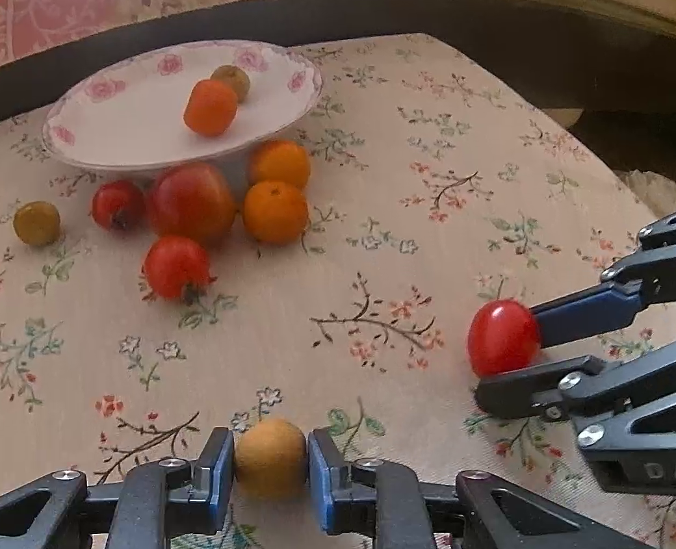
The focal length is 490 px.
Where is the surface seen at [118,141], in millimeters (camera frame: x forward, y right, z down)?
(288, -140, -91)

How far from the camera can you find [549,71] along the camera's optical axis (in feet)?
1.799

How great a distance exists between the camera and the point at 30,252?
22.7cm

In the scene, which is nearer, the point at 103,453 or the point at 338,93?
the point at 103,453

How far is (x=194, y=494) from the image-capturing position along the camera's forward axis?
0.313 ft

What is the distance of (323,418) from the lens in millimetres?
175

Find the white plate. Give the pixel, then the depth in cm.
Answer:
(80, 132), 28.5 cm

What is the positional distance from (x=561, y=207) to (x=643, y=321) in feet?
0.284

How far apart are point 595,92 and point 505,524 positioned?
28.04 inches

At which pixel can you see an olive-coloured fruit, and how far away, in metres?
(36, 222), 0.220 metres

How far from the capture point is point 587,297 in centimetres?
16.8

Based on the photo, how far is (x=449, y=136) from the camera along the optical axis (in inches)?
12.45

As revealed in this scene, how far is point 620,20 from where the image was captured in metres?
0.532

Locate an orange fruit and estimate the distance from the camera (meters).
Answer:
(210, 106), 0.274 meters

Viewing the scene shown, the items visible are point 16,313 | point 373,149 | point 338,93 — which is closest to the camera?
point 16,313

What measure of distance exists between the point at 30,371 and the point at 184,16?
0.315 meters

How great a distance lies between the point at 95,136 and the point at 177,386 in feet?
0.665

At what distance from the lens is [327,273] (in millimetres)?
226

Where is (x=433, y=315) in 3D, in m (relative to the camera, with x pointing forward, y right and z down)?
(0.213, 0.042, 0.017)

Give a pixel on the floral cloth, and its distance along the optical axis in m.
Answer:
[405,164], 0.291 m

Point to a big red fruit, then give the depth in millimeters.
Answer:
[192,201], 212 millimeters

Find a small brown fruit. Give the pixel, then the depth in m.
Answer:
(270,457), 0.134 m

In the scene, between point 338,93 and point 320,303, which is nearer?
point 320,303
